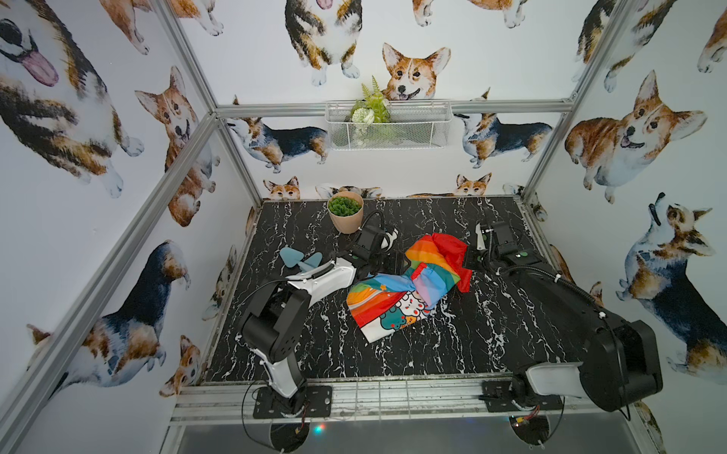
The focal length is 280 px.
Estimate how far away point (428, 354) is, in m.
0.835
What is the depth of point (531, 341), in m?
0.855
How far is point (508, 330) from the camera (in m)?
0.876
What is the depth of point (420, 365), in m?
0.812
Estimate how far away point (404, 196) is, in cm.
129.4
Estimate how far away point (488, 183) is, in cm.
124.3
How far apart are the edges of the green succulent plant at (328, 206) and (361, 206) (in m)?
0.123
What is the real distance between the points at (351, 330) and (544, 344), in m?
0.582
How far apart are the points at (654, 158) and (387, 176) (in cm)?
83.5
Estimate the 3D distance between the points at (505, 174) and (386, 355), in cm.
86.6
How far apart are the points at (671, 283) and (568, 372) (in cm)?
38.4
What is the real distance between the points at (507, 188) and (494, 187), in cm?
6.3
